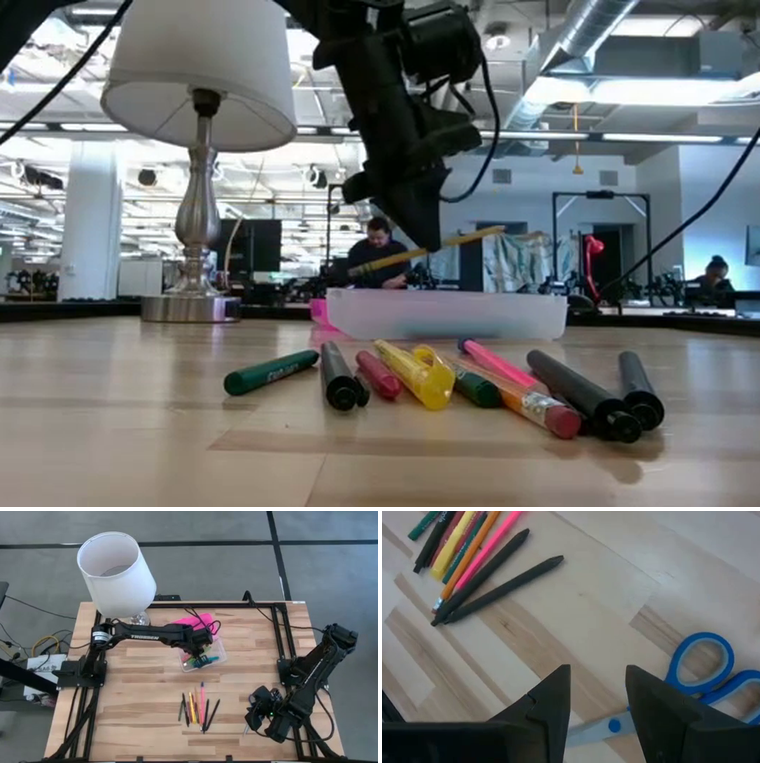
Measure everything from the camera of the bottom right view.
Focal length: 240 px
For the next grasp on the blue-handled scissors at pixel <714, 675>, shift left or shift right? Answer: right
